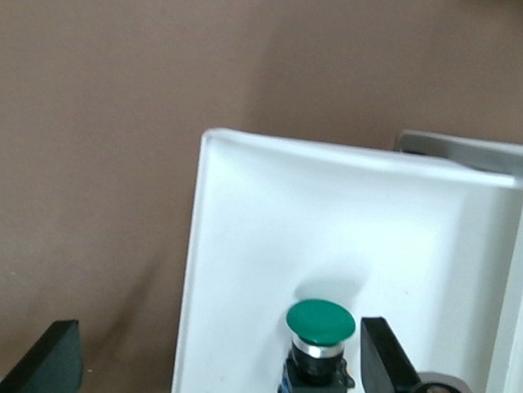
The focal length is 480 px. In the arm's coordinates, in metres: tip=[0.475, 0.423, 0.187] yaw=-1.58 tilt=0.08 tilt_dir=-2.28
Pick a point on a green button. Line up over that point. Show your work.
Green button: pixel (321, 322)
Spot straight below the gripper: (218, 226)
Offset right in the picture ≈ 0.054 m
Offset up in the picture ≈ -0.048 m
Picture right, in the arm's axes = (cos(yaw), sin(yaw)) = (cos(-1.58), sin(-1.58)) = (-0.009, -1.000)
Picture up, in the arm's axes = (-sin(yaw), cos(yaw)) = (1.000, -0.009)
Move = offset right × picture right + offset up × picture up = 0.054 × (-0.009, -1.000) + (-0.048) × (1.000, -0.009) = (-0.048, -0.054) m
Goal = tip + move = (0.475, 0.423) + (-0.048, -0.054) = (0.427, 0.369) m
Distance to move = √((-0.048)² + (-0.054)²) = 0.072 m
Lined up to begin with (within 0.02 m)? 0.072 ≥ 0.02, so no
